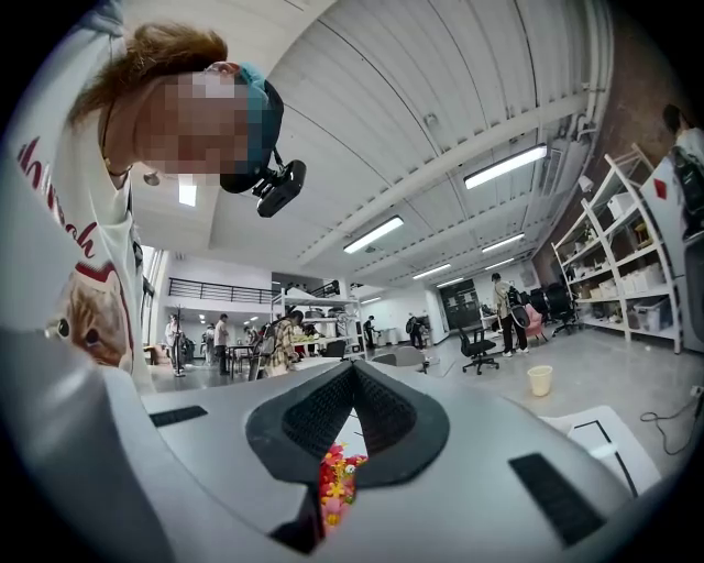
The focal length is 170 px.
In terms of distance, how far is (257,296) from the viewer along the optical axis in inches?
187.19

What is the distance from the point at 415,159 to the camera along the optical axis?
176.5cm

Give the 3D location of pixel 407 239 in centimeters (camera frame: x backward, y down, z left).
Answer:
(-374.1, -96.3, -124.8)

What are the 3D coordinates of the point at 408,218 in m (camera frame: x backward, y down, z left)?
(-2.967, -1.176, -1.031)

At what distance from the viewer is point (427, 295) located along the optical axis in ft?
16.828

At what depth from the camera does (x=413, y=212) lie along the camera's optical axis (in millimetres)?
2824

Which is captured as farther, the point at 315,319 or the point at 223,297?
the point at 223,297

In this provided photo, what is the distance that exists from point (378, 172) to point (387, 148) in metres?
0.341

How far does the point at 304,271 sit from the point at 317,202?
2.134 metres

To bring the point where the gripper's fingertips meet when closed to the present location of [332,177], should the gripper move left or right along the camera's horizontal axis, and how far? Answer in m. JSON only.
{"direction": "left", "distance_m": 0.270}

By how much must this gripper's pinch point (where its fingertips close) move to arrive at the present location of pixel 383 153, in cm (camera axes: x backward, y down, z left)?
(-155.7, -154.6, -34.8)

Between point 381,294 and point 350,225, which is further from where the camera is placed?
point 381,294

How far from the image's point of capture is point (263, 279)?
4.909 metres

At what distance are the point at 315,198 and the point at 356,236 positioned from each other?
4.462 ft

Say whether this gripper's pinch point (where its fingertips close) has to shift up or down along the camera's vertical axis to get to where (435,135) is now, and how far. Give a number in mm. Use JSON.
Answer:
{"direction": "up", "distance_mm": 1706}

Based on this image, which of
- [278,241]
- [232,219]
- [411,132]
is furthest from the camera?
[278,241]

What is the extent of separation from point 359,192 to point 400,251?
7.830ft

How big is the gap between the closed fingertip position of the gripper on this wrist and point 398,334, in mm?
5285

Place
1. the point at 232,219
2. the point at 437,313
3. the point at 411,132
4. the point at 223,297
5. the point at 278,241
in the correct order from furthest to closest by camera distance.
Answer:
the point at 437,313 > the point at 223,297 > the point at 278,241 > the point at 232,219 > the point at 411,132

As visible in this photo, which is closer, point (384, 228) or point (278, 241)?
point (384, 228)

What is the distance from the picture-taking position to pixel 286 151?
1.459m

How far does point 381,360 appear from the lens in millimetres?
1574

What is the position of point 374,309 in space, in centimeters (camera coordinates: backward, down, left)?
(-527.6, 94.9, -65.1)

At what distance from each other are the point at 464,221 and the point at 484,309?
3.024 metres

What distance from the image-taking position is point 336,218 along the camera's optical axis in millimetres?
2715

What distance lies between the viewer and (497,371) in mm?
1995

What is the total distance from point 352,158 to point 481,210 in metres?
2.920
